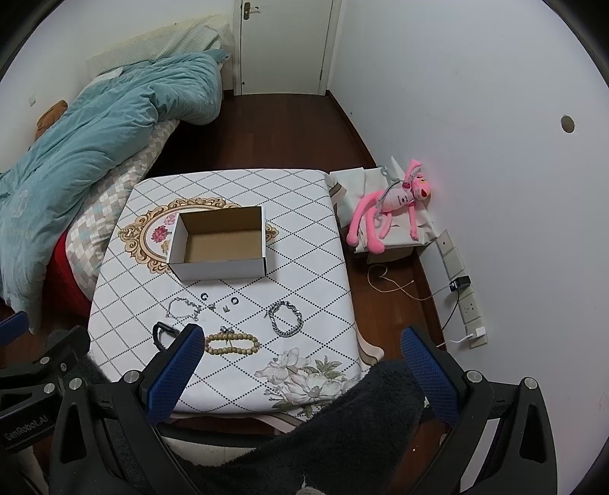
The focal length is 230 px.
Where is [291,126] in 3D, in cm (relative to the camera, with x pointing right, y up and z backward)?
(-8.5, 99.2, -155.9)

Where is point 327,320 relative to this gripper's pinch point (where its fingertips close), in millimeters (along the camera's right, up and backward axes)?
(43, -73, -281)

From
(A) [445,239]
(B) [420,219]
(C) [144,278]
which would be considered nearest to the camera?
(C) [144,278]

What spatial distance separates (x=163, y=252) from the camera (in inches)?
17.50

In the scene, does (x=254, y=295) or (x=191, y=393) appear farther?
(x=254, y=295)

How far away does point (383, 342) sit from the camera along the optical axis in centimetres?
82.5

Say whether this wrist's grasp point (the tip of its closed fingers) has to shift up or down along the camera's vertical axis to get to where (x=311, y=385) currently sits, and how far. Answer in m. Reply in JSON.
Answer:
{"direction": "down", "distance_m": 0.172}

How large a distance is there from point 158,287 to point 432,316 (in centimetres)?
94.5

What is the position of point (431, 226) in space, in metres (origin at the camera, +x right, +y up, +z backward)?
(0.505, 0.126, -0.818)

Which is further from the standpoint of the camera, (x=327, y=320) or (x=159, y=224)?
(x=159, y=224)

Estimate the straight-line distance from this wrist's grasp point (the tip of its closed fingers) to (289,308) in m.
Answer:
0.292

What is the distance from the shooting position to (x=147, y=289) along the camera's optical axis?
1.304 ft

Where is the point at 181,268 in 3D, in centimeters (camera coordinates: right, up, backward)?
(-21.6, -1.7, -37.8)

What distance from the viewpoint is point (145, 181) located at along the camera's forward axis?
0.553 meters

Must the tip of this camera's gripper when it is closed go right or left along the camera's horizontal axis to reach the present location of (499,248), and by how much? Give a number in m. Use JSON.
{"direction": "right", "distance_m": 0.571}

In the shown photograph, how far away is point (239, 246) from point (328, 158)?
1.132 metres

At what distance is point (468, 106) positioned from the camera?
50.0 centimetres

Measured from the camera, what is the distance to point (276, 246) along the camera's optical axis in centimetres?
48.0

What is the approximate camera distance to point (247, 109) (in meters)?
1.680

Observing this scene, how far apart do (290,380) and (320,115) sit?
195.6 centimetres

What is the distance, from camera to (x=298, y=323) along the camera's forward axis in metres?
0.402

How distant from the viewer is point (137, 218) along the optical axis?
48.3 centimetres

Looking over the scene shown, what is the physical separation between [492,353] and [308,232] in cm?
68.3

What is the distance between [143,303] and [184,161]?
3.924 feet

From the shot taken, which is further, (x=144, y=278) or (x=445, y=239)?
(x=445, y=239)

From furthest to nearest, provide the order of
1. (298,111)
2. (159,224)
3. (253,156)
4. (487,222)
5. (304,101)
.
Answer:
1. (304,101)
2. (298,111)
3. (253,156)
4. (487,222)
5. (159,224)

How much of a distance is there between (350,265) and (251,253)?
599mm
